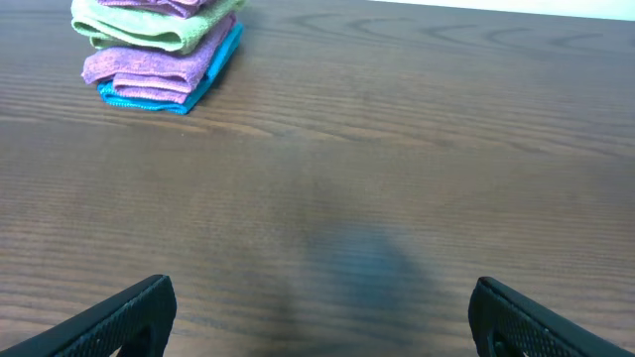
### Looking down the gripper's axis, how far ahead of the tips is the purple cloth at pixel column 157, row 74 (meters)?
0.241 m

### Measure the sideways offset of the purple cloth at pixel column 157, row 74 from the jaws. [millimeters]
153 mm to the left

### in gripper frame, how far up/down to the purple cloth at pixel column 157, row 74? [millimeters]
28 mm up

